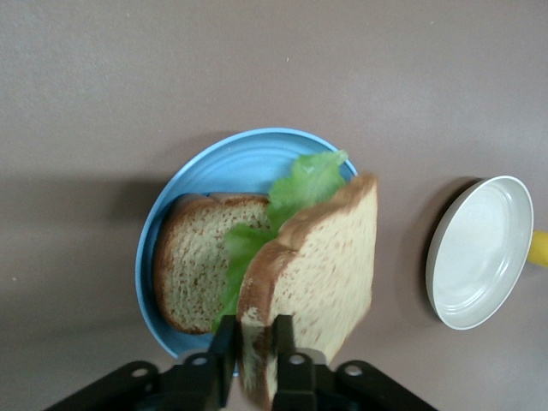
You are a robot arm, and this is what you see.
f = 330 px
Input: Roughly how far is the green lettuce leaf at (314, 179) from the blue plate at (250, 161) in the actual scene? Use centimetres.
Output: Approx. 6.3 centimetres.
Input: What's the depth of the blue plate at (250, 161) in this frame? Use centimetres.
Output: Approx. 24.9 centimetres.
